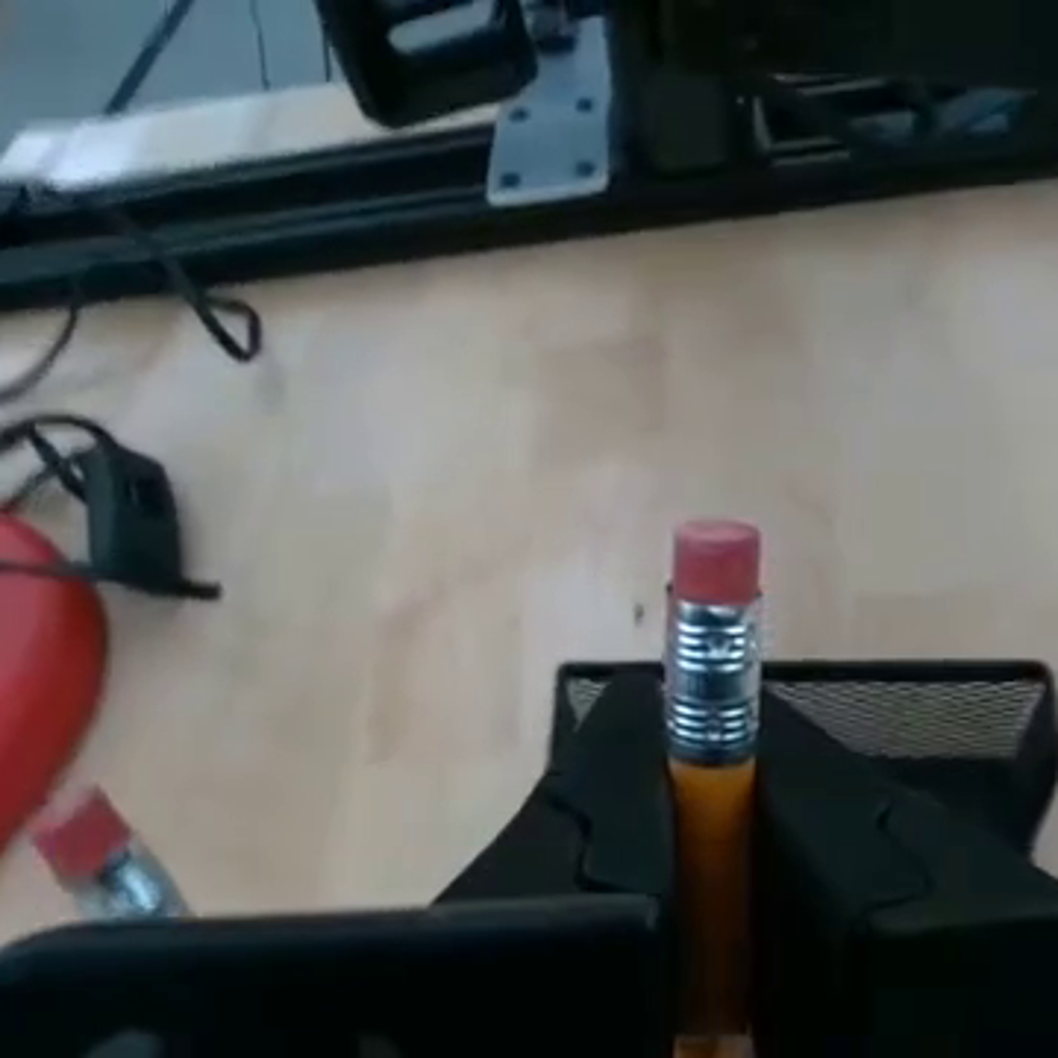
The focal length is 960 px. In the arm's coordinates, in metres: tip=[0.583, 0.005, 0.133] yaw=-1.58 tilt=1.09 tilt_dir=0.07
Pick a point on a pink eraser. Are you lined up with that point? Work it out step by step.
Pink eraser: at (715, 559)
Where the gripper would land, going straight down: (730, 1025)
Offset right in the picture ~ 0.005 m
Offset up in the picture ~ -0.006 m (measured in the arm's xy plane; from this camera angle, the point appears above the landing spot)
Picture right, in the arm's axes = (cos(yaw), sin(yaw)) = (cos(-1.58), sin(-1.58)) = (-0.009, -1.000)
Picture up, in the arm's axes = (-sin(yaw), cos(yaw)) = (1.000, -0.009)
Move = offset right * picture right + offset up * picture up = 0.005 * (-0.009, -1.000) + (-0.006) * (1.000, -0.009) = (-0.006, -0.005) m
Goal = tip + move = (0.583, 0.005) + (-0.006, -0.005) = (0.577, 0.000) m
Length of the move = sqrt((-0.006)**2 + (-0.005)**2) = 0.008 m
Lined up (within 0.02 m)? 0.008 < 0.02, so yes
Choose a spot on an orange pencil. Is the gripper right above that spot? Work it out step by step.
Orange pencil: at (712, 721)
Where the gripper would land, going straight down: (730, 1025)
Offset right in the picture ~ 0.003 m
Offset up in the picture ~ -0.017 m (measured in the arm's xy plane; from this camera angle, the point appears above the landing spot)
Picture right, in the arm's axes = (cos(yaw), sin(yaw)) = (cos(-1.58), sin(-1.58)) = (-0.009, -1.000)
Picture up, in the arm's axes = (-sin(yaw), cos(yaw)) = (1.000, -0.009)
Move = offset right * picture right + offset up * picture up = 0.003 * (-0.009, -1.000) + (-0.017) * (1.000, -0.009) = (-0.017, -0.003) m
Goal = tip + move = (0.583, 0.005) + (-0.017, -0.003) = (0.566, 0.002) m
Length of the move = sqrt((-0.017)**2 + (-0.003)**2) = 0.017 m
Lined up (within 0.02 m)? 0.017 < 0.02, so yes
